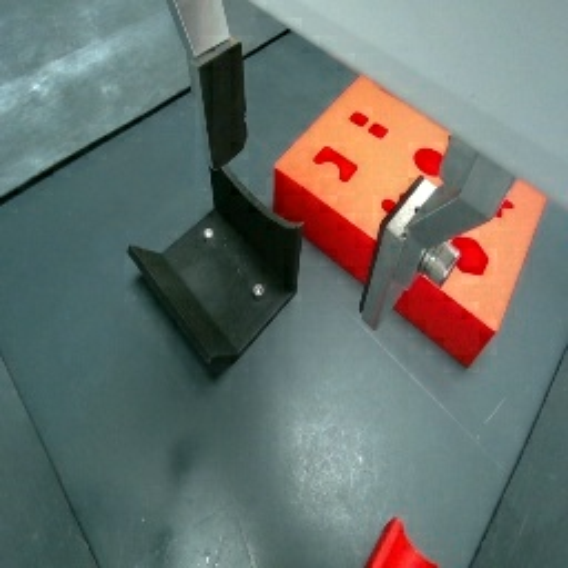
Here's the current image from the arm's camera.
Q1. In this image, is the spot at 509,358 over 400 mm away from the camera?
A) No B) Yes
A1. A)

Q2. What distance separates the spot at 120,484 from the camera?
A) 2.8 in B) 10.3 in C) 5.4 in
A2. B)

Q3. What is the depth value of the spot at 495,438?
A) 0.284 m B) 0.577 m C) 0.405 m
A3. A)

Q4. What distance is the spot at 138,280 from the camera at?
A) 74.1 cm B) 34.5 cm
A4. B)

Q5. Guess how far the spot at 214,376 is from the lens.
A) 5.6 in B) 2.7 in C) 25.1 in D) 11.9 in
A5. D)

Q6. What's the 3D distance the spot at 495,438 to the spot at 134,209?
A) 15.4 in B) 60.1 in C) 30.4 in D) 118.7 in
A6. A)

